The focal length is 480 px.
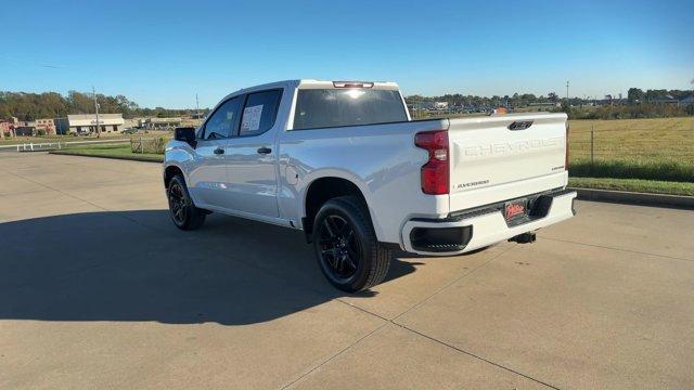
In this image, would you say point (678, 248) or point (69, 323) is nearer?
point (69, 323)

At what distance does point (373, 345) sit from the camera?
11.0ft

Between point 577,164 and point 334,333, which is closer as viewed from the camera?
point 334,333

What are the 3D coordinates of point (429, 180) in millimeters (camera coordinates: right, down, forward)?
(586, -103, 3391)

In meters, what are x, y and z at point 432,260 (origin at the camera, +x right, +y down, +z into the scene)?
(0.91, 0.70, 5.11)

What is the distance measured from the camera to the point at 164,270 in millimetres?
5191

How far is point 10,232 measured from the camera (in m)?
7.57

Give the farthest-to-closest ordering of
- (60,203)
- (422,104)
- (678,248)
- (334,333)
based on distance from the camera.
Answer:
(60,203), (422,104), (678,248), (334,333)

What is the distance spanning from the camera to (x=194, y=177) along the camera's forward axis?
6520mm

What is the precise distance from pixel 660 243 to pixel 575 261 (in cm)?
127

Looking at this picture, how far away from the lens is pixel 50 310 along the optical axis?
4.20 metres

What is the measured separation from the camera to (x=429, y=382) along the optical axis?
283 cm

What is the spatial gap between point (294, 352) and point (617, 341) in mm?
2169

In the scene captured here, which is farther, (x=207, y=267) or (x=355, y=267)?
(x=207, y=267)

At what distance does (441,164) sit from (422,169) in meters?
0.14

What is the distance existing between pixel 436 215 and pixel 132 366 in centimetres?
230

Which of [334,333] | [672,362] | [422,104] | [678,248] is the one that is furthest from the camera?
[422,104]

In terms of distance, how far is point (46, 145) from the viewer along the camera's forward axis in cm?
5681

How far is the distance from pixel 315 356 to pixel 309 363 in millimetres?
87

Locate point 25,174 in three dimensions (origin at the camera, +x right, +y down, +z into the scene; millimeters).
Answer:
(-12213, -762, 18234)

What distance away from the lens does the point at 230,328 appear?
12.1 ft

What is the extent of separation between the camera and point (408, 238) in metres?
3.57

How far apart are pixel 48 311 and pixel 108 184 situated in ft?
33.2
